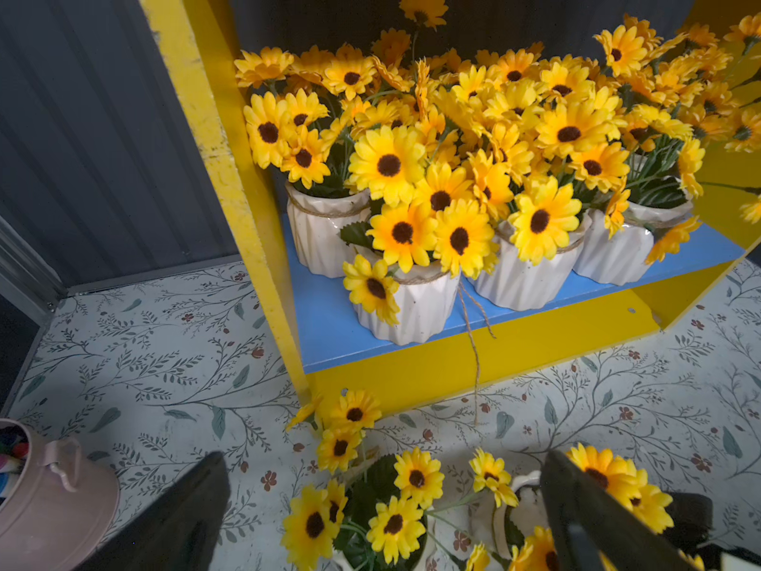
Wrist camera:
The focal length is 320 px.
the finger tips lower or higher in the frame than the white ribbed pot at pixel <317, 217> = Lower
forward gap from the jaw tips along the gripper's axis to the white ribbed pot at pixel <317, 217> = 20.3 centimeters
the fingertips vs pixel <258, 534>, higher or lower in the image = Higher
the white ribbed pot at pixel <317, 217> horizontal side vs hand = Left
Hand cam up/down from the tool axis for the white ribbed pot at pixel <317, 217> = Up
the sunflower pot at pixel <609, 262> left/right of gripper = Right
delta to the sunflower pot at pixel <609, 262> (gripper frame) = Right: 21.1 centimeters; down: 2.9 centimeters; forward: 21.1 centimeters
